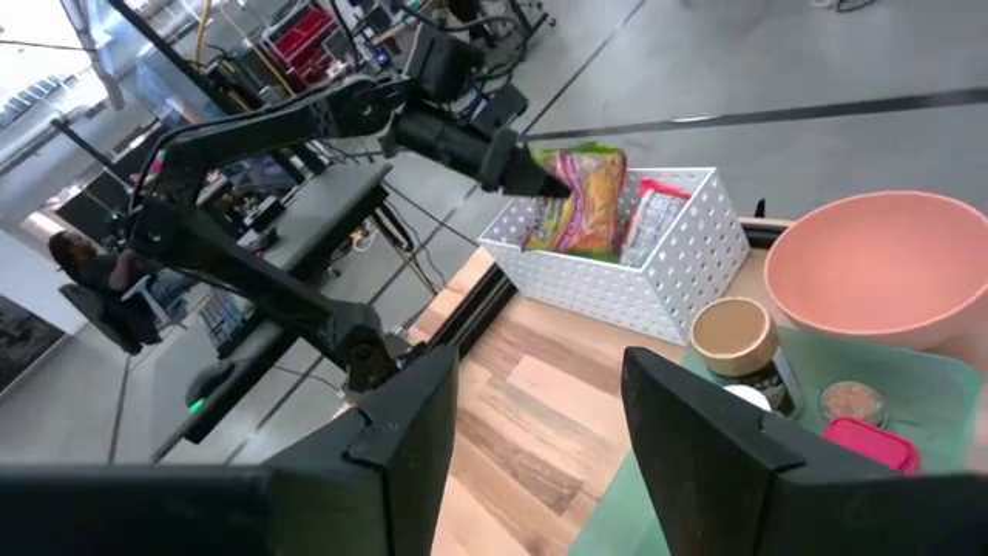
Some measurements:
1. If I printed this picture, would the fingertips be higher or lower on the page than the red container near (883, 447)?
Higher
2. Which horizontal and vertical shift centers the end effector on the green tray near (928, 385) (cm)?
Right: 28.9 cm / down: 13.4 cm
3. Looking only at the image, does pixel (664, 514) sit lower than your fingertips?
Yes
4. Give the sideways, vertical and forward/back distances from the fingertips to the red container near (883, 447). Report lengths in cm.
Right: 22.2 cm / down: 14.2 cm / forward: 15.0 cm
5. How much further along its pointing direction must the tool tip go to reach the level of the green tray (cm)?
20.4 cm
